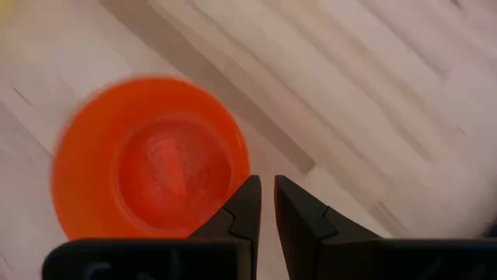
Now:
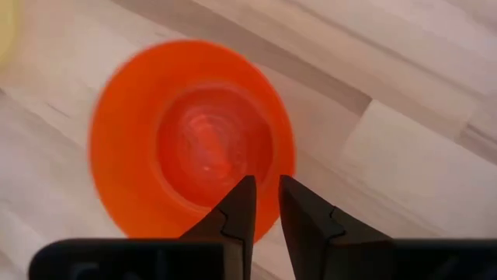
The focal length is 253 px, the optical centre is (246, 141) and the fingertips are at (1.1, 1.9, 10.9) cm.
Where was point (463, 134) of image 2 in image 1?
[374, 208]
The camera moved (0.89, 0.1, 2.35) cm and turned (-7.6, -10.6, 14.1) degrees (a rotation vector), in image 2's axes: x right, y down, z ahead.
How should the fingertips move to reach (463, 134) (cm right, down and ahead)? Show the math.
In image 1: (374, 208)
Lens distortion: small
With the camera's turn undone = (374, 208) rotated by (7.6, 10.6, -14.1) degrees = (446, 137)
Disparity in x = 446 - 463 = -17 px
Pixels from centre = 446 - 246 = 200 px
Depth = (focal length * move right - pixels from centre * move ahead) / disparity = (253 * 0.89 - 200 * 2.35) / (-17) = (225.17 - 470) / (-17) = -244.83 / (-17) = 14.4 cm
Right of the camera = (x - centre x) * depth / focal length = (463 - 246) * 14.4 / 253 = 12.4 cm
Down from the camera = (y - centre y) * depth / focal length = (134 - 141) * 14.4 / 253 = -0.4 cm
From the fingertips = (right, down, depth) - fingertips = (12.4, -0.4, 14.4) - (1.1, 1.9, 10.9) = (11.3, -2.3, 3.5) cm
Would the fingertips close on that exact spot? no
